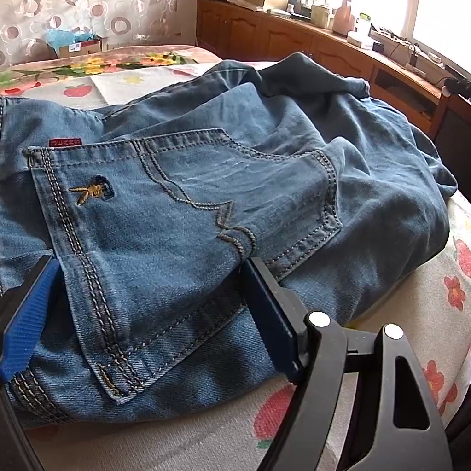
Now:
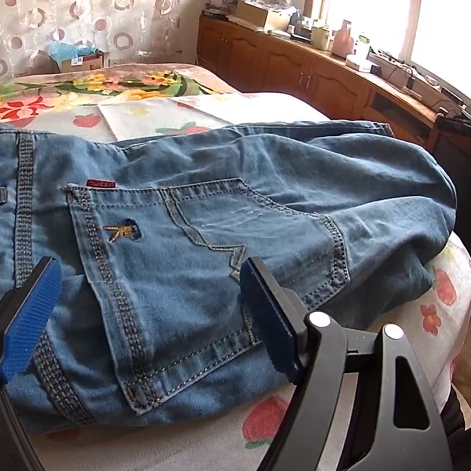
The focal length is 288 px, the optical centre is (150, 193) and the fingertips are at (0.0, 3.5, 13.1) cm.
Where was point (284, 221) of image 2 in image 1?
[274, 168]
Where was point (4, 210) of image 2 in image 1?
out of view
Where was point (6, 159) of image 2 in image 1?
out of view
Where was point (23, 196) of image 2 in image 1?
out of view
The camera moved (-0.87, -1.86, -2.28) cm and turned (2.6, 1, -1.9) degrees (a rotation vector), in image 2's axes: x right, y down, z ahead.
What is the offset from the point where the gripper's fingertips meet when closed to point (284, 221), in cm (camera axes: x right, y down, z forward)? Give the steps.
Same point in image 1: (274, 168)
Lens distortion: too large to triangulate
Estimated depth: about 18.0 cm
Right of the camera: about 9.1 cm
Down from the camera: about 1.9 cm
Offset = (right, down, depth) - fingertips = (9.1, 1.9, 18.0) - (0.0, 3.5, 13.1) = (9.1, -1.6, 4.9) cm
Between the fingers? no
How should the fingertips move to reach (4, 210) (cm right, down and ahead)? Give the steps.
Same point in image 1: out of view, so can't triangulate
Estimated depth: about 16.2 cm
Right of the camera: about -9.1 cm
Down from the camera: about 1.1 cm
Offset = (right, down, depth) - fingertips = (-9.1, 1.1, 16.2) - (0.0, 3.5, 13.1) = (-9.1, -2.4, 3.1) cm
Between the fingers? no
